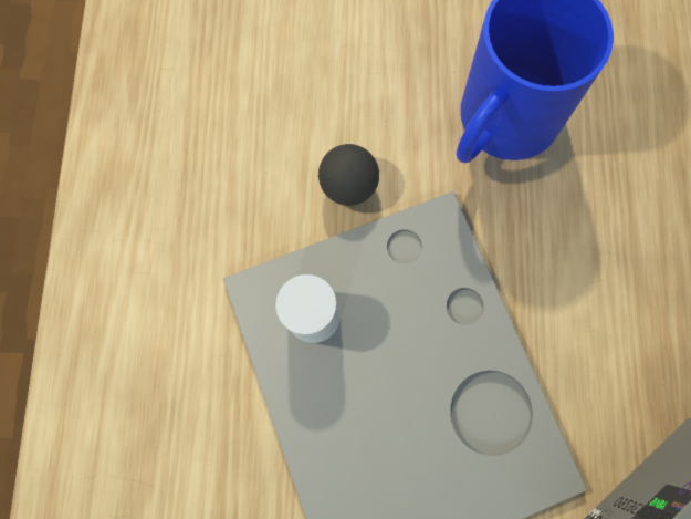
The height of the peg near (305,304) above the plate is 5.2 cm.
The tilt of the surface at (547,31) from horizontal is 90°.
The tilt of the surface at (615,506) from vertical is 0°.
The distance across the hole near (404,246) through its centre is 2.5 cm.
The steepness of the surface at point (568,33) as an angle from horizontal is 90°.
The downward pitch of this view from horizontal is 77°.
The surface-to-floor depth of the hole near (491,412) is 0.7 cm.
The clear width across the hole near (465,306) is 2.6 cm.
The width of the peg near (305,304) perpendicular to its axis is 3.6 cm.
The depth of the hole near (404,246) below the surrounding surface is 0.4 cm.
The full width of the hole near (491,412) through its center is 5.5 cm.
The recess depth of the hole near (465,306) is 0.5 cm.
